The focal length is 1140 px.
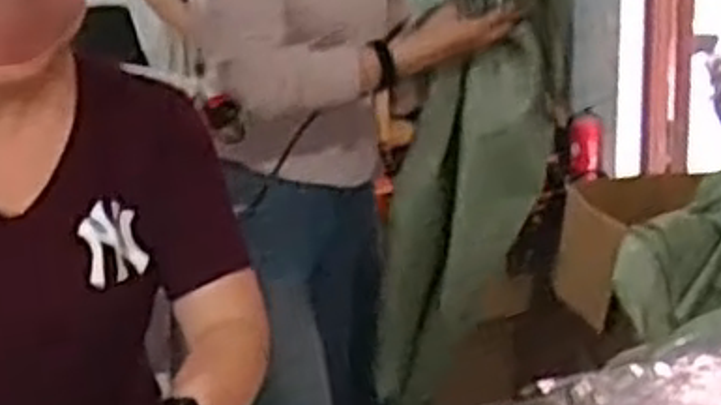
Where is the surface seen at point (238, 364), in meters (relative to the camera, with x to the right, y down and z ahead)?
(-0.116, 0.156, 1.135)

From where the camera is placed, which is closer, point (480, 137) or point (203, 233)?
point (203, 233)

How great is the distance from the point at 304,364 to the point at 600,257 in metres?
0.803

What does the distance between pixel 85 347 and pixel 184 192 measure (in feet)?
0.572

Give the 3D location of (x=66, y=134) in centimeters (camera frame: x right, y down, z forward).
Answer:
(-28.2, -6.7, 113.5)

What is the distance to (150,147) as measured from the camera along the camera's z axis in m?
1.158

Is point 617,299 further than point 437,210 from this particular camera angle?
Yes

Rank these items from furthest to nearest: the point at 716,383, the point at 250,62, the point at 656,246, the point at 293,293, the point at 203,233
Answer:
1. the point at 656,246
2. the point at 293,293
3. the point at 250,62
4. the point at 716,383
5. the point at 203,233

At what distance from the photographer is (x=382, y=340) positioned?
65.79 inches

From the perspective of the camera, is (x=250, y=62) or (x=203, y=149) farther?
(x=250, y=62)

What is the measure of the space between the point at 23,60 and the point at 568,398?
0.711 meters

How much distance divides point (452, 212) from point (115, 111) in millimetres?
610

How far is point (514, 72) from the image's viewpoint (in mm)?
1594

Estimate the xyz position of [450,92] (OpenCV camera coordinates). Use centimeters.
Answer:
(12.5, -15.2, 157.7)

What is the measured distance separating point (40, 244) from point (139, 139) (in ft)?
0.448

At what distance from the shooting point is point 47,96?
113.7cm

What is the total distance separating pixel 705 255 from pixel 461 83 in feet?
2.782

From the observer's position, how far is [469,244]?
1.648m

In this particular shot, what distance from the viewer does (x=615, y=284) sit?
2162 millimetres

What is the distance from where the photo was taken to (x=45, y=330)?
1.116 meters

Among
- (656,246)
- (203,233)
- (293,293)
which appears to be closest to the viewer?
(203,233)

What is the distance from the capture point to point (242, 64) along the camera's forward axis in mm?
1484

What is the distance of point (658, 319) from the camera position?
2081 millimetres
